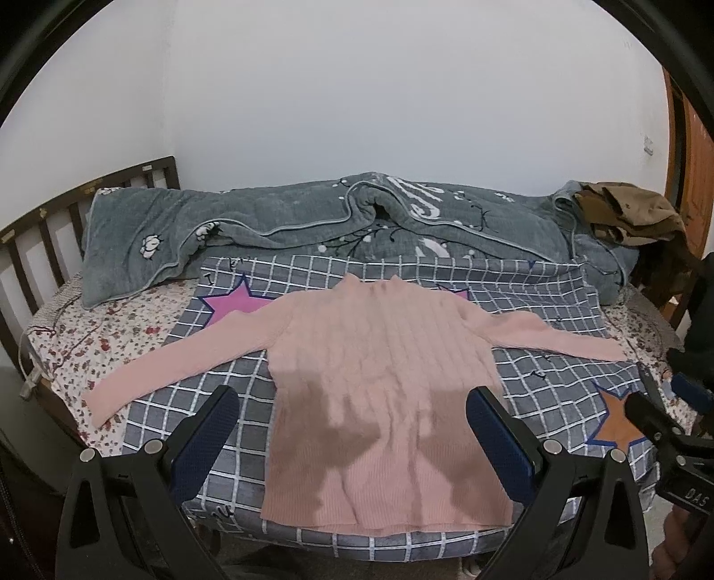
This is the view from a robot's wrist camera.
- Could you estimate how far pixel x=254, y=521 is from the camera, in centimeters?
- 24.0 centimeters.
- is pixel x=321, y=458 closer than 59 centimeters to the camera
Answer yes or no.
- Yes.
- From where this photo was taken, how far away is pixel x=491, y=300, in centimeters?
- 57.2 centimeters.
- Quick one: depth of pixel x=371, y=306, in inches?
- 21.0 inches.
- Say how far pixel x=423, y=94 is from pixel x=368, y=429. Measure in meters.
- 1.006 meters.
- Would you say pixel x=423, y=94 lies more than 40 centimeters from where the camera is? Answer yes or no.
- Yes.
